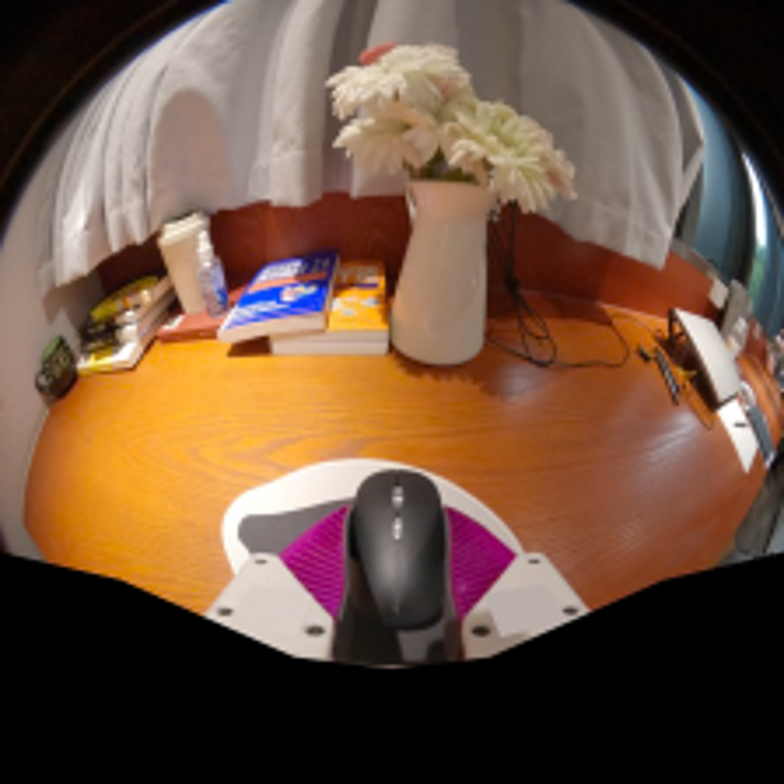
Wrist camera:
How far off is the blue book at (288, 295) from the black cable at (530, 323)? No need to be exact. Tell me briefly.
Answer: Straight line: 0.37 meters.
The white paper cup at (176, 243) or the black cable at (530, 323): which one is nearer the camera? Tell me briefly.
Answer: The white paper cup is closest.
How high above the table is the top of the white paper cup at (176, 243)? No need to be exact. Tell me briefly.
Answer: It reaches 0.18 meters.
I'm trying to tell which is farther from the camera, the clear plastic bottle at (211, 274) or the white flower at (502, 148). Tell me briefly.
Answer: It's the clear plastic bottle.
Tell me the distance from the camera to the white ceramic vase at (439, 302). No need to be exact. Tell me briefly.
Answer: 0.33 meters or so.
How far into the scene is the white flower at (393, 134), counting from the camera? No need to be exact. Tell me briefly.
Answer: It's about 0.19 meters away.
